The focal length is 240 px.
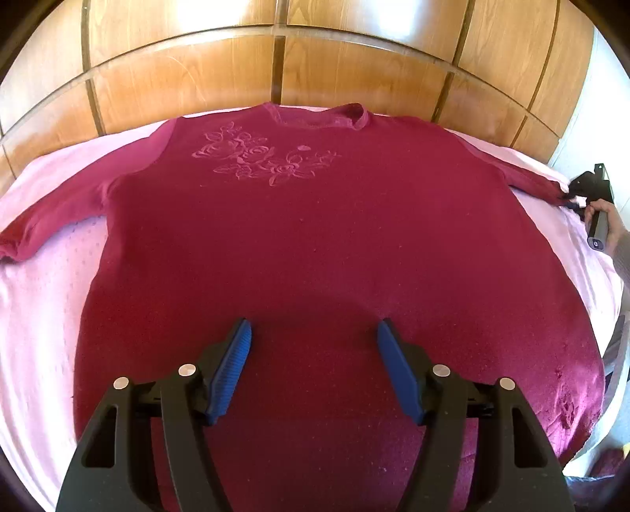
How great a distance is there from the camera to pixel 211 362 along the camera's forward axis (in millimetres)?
77

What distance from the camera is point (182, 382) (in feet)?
0.214

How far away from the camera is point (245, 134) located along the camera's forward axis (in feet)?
0.752

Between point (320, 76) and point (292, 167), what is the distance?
1.125ft

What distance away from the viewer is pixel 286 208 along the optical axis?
0.174m

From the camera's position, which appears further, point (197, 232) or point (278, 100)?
point (278, 100)

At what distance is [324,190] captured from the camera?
190mm

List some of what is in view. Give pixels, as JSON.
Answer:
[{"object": "dark red knitted sweater", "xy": [315, 244]}, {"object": "pink bedsheet", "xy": [43, 307]}]

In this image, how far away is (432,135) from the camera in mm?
277

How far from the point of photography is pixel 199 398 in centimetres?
6.4

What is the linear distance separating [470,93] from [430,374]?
70.4cm

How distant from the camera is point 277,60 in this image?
0.339 metres

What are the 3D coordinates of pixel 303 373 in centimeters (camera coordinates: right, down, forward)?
(-0.6, 5.4, 10.9)

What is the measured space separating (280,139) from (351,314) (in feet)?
0.639

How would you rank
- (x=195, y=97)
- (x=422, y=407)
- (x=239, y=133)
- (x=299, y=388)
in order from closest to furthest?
1. (x=422, y=407)
2. (x=299, y=388)
3. (x=239, y=133)
4. (x=195, y=97)

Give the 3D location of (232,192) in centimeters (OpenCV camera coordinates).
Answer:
(-6.6, -5.6, 17.8)

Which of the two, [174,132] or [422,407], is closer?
[422,407]

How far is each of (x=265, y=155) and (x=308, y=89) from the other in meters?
0.323
